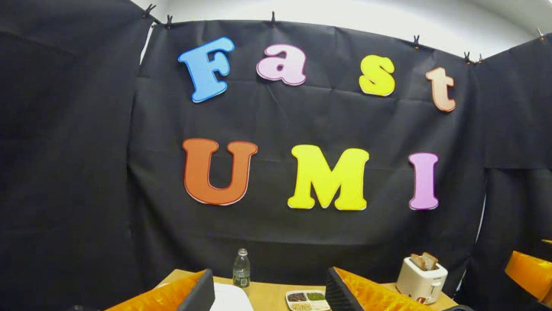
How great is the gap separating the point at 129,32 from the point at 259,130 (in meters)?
0.81

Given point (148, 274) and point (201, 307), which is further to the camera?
point (148, 274)

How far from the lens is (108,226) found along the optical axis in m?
0.76

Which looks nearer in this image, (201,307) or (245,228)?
(201,307)

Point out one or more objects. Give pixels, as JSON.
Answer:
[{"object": "water bottle", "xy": [241, 268]}]

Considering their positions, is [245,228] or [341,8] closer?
[245,228]

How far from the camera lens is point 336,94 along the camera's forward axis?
0.98 metres

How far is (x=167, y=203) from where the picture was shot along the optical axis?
3.032 ft

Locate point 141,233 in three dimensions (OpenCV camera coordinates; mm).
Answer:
(-596, 379, 907)

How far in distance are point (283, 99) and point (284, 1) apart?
2.328 ft

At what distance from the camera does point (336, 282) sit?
0.12m

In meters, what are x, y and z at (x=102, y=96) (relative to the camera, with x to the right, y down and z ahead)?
(-0.674, -0.271, 0.754)

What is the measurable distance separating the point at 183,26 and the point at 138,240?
3.881 feet

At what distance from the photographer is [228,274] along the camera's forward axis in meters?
0.88

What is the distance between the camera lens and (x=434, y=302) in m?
0.55

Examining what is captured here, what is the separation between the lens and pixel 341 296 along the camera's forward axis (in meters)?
0.11

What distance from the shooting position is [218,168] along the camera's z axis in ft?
3.14

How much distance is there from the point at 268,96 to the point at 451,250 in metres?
1.12
